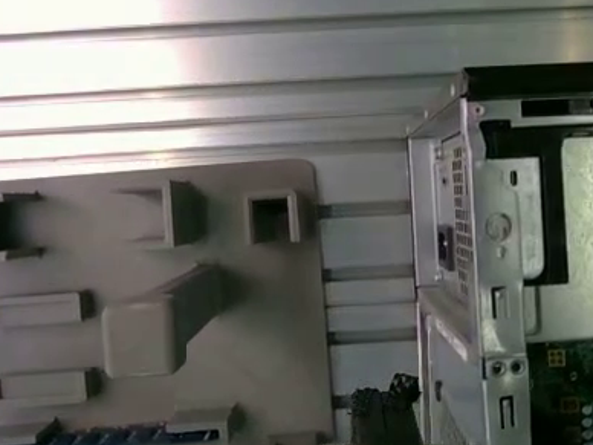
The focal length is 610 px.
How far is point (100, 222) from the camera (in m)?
0.369
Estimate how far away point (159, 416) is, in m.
0.368
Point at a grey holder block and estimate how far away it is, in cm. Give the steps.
Pixel: (150, 331)
Endpoints: (149, 293), (182, 364)
Span in the image = √((182 - 149)² + (364 - 293)²) = 78 px
True span ≈ 3.1 cm
Distance = focal length · true span / span in the image = 610 · 3.1 / 78 = 24.2 cm
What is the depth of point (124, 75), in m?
0.380
